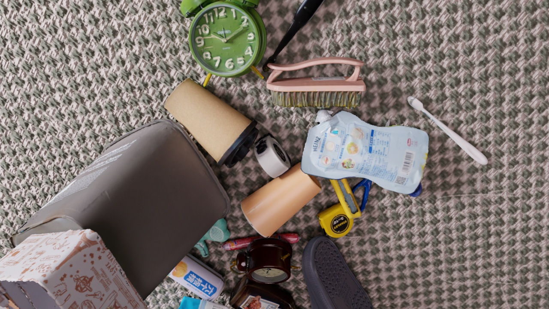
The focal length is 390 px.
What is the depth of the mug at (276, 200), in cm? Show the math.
Edges: (253, 228), (312, 176)
Physical size across the view: about 13.2 cm
Apparent size = sqrt((312 - 253)^2 + (228 - 176)^2) = 79 px
Depth = focal length * physical size / apparent size = 390 * 13.2 / 79 = 65.2 cm
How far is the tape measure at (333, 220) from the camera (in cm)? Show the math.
Edges: (326, 208), (346, 234)
Physical size across the view: about 5.7 cm
Apparent size = sqrt((346 - 326)^2 + (234 - 208)^2) = 33 px
Depth = focal length * physical size / apparent size = 390 * 5.7 / 33 = 67.4 cm
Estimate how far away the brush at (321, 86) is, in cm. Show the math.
Edges: (266, 84), (365, 84)
Physical size across the view: about 15.0 cm
Apparent size = 365 - 266 = 99 px
Depth = focal length * physical size / apparent size = 390 * 15.0 / 99 = 59.1 cm
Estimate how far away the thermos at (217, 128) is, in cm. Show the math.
Edges: (167, 97), (248, 151)
Physical size across the view: about 15.1 cm
Apparent size = sqrt((248 - 167)^2 + (151 - 97)^2) = 97 px
Depth = focal length * physical size / apparent size = 390 * 15.1 / 97 = 60.7 cm
